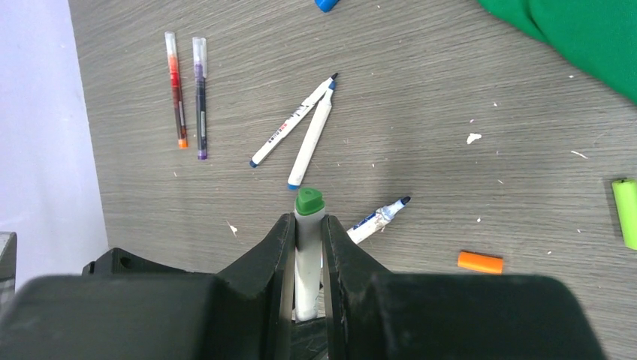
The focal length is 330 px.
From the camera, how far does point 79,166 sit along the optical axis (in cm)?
57.6

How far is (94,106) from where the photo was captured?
1.722ft

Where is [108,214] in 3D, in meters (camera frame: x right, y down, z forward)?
(-0.354, 0.052, 0.553)

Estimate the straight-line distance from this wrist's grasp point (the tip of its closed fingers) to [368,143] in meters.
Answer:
0.15

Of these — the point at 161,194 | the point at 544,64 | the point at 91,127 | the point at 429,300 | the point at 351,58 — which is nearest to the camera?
the point at 429,300

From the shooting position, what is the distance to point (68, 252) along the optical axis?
1.860 ft

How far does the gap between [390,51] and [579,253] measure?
20.0 centimetres

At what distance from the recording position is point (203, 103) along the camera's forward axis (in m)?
0.38

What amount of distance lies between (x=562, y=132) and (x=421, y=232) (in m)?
0.12

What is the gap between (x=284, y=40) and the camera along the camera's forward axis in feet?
1.04

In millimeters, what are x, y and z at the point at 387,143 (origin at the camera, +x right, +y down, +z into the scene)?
(62, -35, 277)

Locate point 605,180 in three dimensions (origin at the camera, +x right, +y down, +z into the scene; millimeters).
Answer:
(186, -2, 205)

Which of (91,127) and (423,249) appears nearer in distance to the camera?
(423,249)

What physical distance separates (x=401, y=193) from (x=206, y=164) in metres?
0.24

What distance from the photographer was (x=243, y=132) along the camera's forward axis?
1.184 feet

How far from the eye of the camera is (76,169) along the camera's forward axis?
22.59 inches

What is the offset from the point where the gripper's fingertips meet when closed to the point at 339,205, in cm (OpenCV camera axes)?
(2.6, 0.2, 16.2)

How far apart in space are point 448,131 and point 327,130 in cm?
10.8

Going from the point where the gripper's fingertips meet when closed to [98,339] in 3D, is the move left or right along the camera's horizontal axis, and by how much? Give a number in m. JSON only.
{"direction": "left", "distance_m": 0.017}

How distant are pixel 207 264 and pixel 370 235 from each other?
0.808 ft

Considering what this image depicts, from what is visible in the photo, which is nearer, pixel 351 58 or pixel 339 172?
pixel 351 58

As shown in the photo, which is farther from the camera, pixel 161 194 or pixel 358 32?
pixel 161 194

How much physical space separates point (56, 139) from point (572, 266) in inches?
28.01

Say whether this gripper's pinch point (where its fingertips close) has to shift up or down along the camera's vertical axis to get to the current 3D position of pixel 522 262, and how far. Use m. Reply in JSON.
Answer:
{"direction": "down", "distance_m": 0.040}

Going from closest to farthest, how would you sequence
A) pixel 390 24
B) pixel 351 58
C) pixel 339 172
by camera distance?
pixel 390 24
pixel 351 58
pixel 339 172

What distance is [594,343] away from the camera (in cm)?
3.0

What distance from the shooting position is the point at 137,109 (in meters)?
0.46
